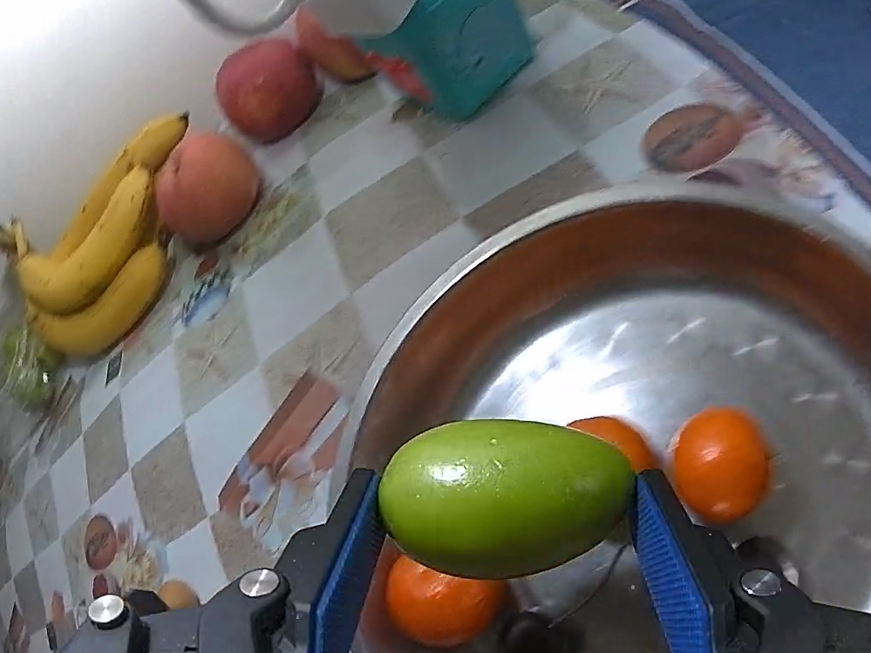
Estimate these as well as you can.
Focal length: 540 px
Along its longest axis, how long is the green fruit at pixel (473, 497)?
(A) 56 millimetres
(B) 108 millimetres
(A)
